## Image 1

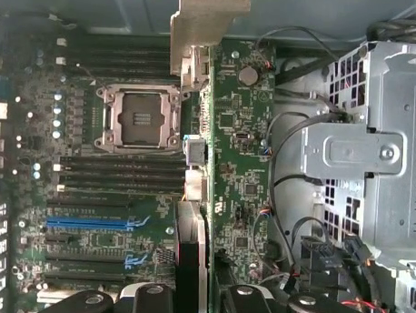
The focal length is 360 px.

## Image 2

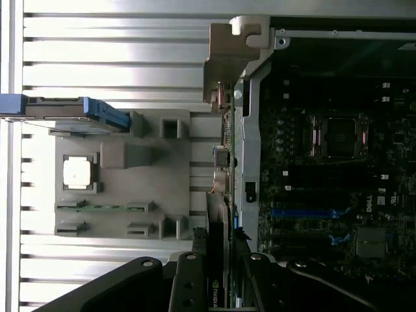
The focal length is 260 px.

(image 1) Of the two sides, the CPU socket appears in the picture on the left.
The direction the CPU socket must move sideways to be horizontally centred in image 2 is left.
